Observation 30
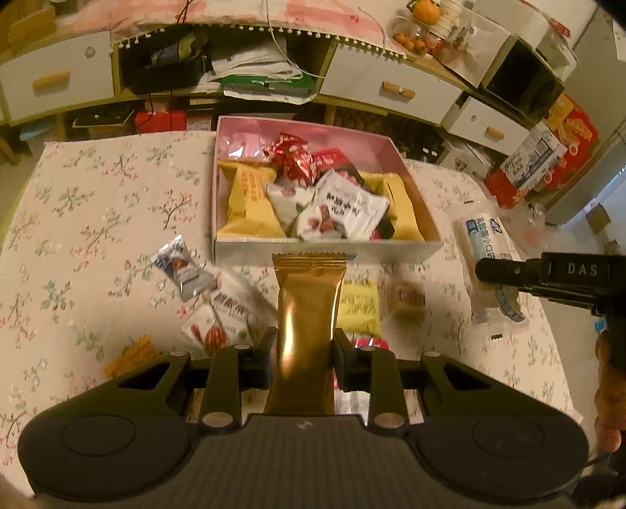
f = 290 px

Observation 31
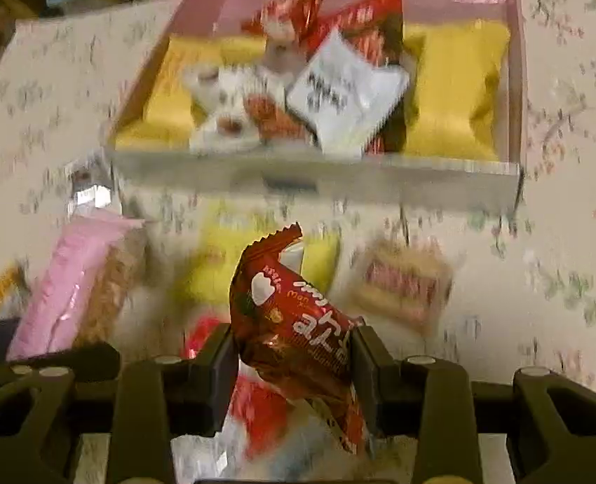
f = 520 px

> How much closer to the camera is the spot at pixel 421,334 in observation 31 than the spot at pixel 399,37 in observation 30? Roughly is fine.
47 centimeters.
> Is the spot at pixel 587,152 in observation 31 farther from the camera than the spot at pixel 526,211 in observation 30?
No.
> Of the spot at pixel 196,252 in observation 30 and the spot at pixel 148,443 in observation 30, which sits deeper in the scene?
The spot at pixel 196,252 in observation 30.
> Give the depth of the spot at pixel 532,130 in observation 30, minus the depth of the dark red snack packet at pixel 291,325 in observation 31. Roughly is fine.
73 centimeters.
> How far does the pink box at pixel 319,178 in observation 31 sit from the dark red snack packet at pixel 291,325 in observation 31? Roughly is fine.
Roughly 15 centimeters.
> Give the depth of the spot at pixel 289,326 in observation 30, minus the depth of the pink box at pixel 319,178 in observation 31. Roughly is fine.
-14 centimeters.
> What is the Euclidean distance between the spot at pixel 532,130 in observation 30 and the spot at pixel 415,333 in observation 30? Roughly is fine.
Roughly 123 centimeters.
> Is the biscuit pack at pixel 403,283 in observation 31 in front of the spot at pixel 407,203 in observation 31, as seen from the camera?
Yes.
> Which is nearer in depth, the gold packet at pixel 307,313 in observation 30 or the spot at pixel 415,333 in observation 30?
The gold packet at pixel 307,313 in observation 30.
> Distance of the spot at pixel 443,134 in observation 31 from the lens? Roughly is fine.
Roughly 26 centimeters.
